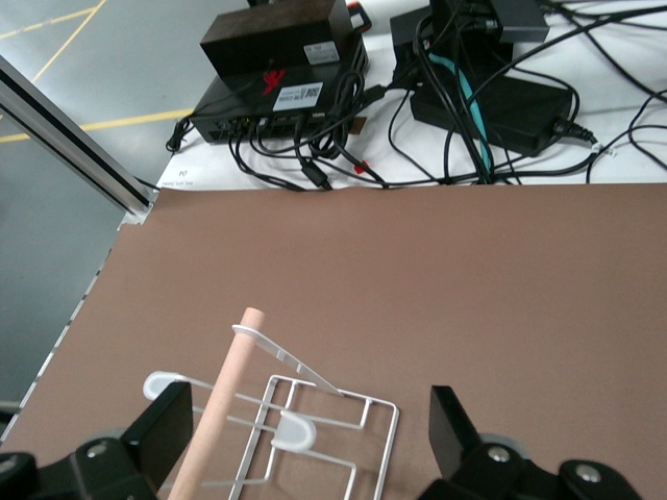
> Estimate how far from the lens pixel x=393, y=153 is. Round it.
54 centimetres
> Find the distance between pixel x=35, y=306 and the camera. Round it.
187 centimetres
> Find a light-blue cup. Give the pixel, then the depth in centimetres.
light-blue cup not found
